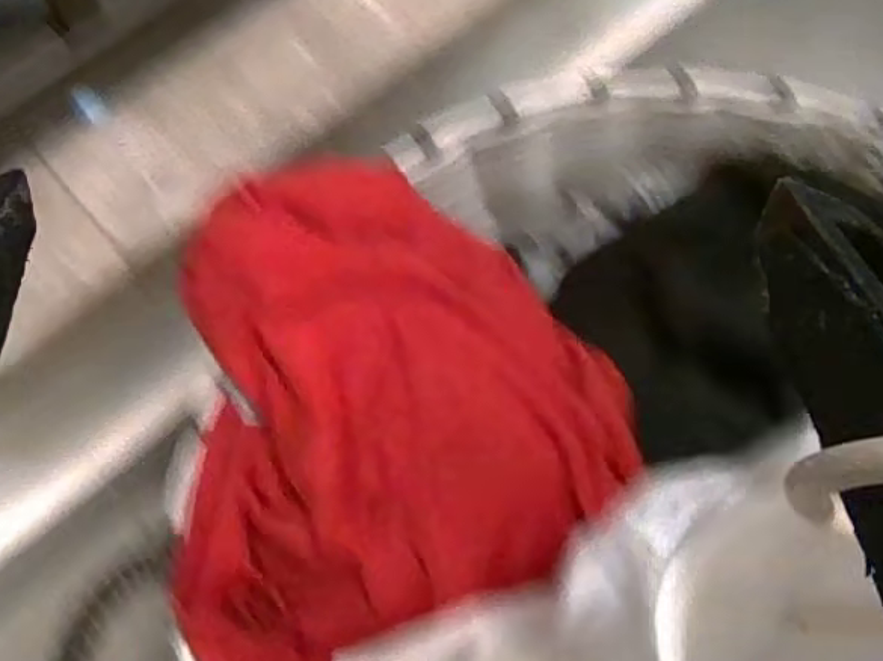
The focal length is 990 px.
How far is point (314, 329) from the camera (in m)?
0.36
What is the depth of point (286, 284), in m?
0.37
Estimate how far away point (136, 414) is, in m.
0.63
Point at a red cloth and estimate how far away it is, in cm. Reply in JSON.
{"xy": [394, 501], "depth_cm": 34.4}
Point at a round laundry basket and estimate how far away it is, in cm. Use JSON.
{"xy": [556, 159], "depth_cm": 47.6}
